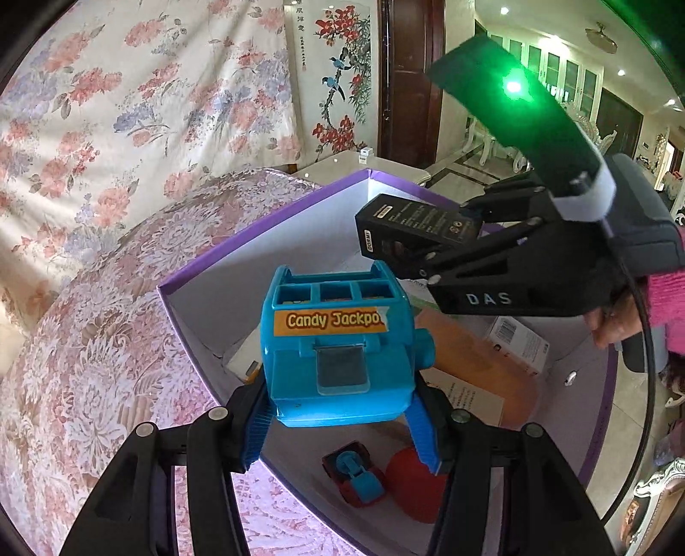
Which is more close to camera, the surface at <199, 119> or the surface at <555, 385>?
the surface at <555, 385>
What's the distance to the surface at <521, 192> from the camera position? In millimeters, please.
131 mm
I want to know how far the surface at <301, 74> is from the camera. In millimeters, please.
760 mm
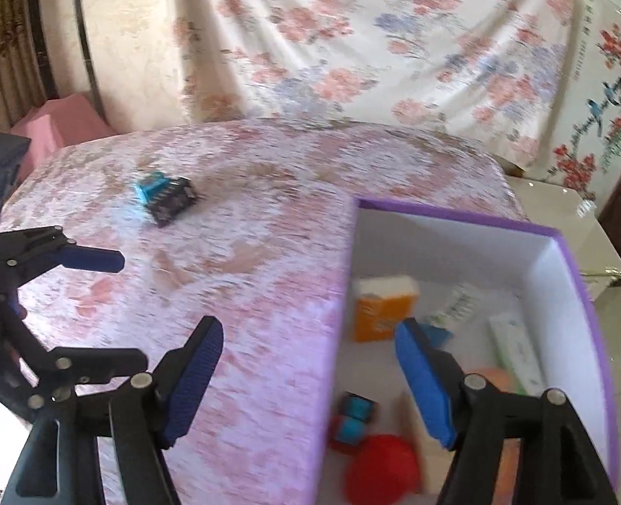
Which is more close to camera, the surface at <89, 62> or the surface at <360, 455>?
the surface at <360, 455>
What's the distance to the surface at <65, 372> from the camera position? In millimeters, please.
96 mm
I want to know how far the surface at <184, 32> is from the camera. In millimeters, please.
627 mm
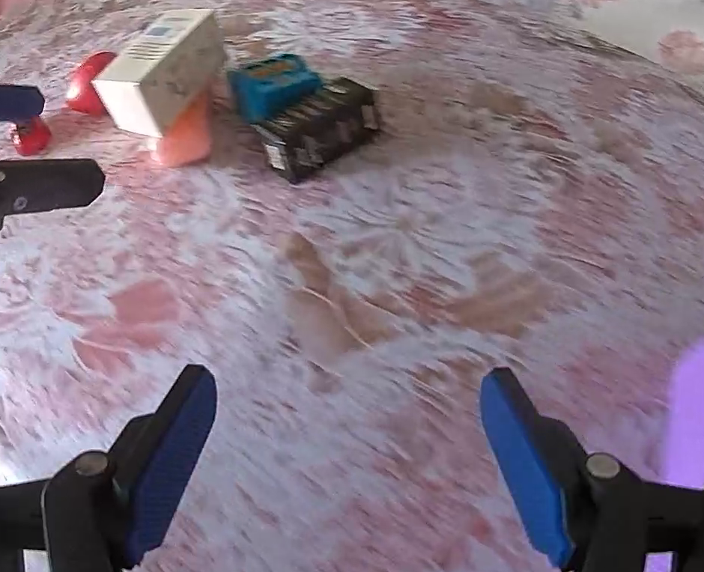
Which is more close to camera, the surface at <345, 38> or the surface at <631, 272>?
the surface at <631, 272>
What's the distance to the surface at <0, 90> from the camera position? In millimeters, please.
155 mm
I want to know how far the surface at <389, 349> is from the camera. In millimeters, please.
249 mm
